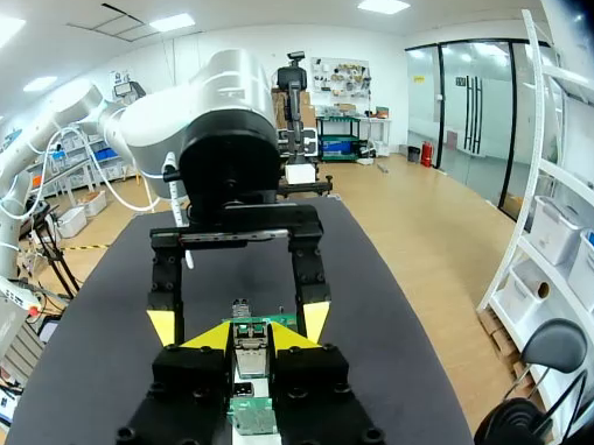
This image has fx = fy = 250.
extra depth of the spot at pixel (435, 93) over the spot at pixel (208, 34) (m) = 0.5
which nearer the spot at pixel (141, 355) or the spot at pixel (442, 140) = spot at pixel (141, 355)
the spot at pixel (106, 233) rearward offset from the spot at pixel (116, 367) (m) = 1.8
point-to-point distance the spot at pixel (141, 355)–the spot at pixel (98, 78) (m) = 4.9
the spot at pixel (442, 140) ↔ the spot at pixel (106, 233) distance (m) = 5.1
the spot at pixel (98, 78) z-depth (m) = 2.7
the spot at pixel (208, 34) → the spot at pixel (435, 93) length (m) = 3.9
